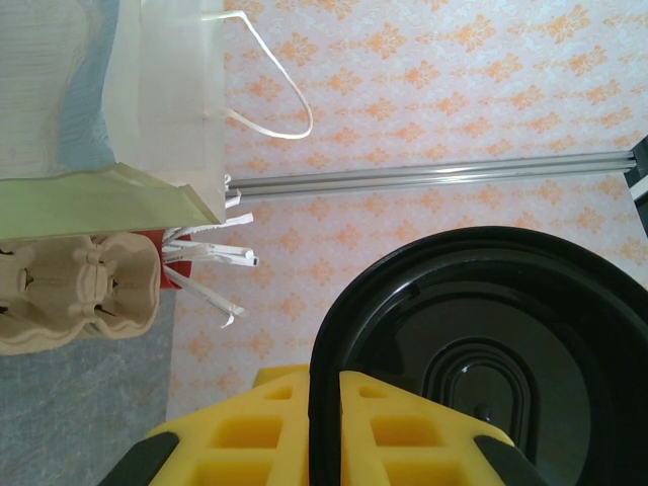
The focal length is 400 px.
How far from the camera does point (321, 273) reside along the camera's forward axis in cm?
81.5

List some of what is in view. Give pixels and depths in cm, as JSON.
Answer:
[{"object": "black lid", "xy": [486, 376], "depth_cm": 10.6}]

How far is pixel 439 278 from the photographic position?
10.1 cm

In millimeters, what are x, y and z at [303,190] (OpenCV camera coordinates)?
(-34, -116, 870)

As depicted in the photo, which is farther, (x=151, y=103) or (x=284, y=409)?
(x=151, y=103)

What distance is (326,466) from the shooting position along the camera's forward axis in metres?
0.084

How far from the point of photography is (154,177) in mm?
144

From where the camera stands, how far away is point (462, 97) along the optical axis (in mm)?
665

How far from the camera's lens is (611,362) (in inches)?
3.80

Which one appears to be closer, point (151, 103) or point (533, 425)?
point (533, 425)

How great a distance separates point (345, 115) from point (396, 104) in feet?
0.290

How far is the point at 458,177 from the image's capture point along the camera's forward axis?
847 millimetres

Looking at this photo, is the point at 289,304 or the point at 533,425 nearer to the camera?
the point at 533,425

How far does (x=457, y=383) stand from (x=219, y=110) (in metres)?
0.197

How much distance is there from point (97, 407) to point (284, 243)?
1.483ft

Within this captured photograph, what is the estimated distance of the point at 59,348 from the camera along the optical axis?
451 millimetres

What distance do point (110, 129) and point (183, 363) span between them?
74.3 cm

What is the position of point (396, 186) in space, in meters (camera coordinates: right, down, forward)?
(0.167, -0.123, 0.860)
